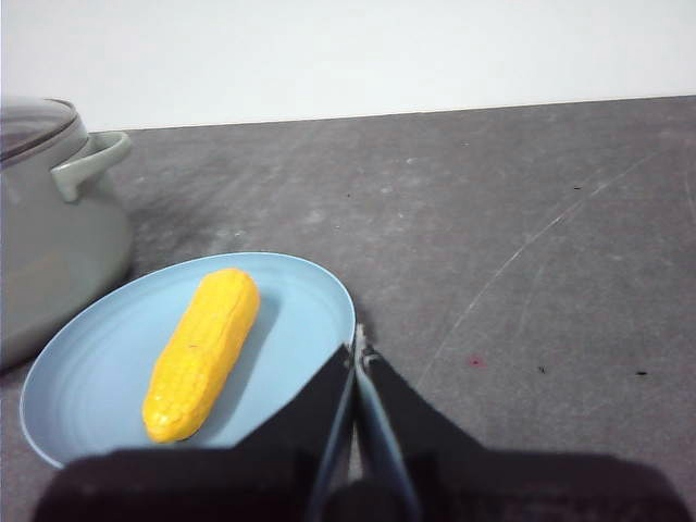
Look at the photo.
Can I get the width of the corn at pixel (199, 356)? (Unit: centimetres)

3.9

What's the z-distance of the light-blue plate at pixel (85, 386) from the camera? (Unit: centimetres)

30.7

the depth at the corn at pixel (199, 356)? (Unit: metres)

0.273

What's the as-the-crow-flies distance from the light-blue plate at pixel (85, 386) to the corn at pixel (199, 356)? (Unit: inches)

3.6

